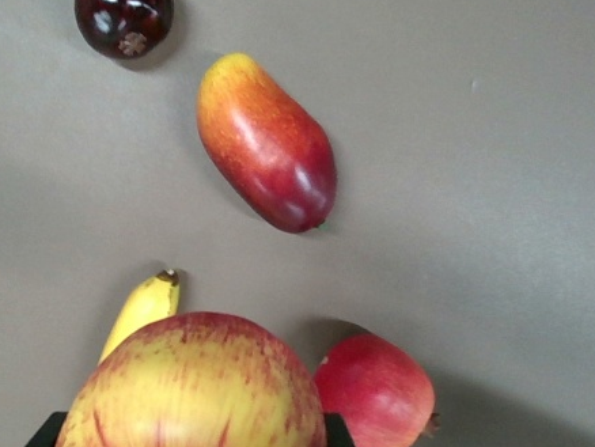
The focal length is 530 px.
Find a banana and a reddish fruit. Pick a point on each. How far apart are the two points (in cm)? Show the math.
Banana: pixel (152, 300), depth: about 35.8 cm
Reddish fruit: pixel (370, 382), depth: about 32.7 cm
Gap in the image plane: about 14.8 cm
Depth gap = 35.8 - 32.7 = 3.1 cm
Straight-line distance = sqrt(gap in the image plane^2 + depth gap^2) = sqrt(14.8^2 + 3.1^2) = 15.1 cm
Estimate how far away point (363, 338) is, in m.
0.358
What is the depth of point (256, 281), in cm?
38.7
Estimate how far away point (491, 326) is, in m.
0.383
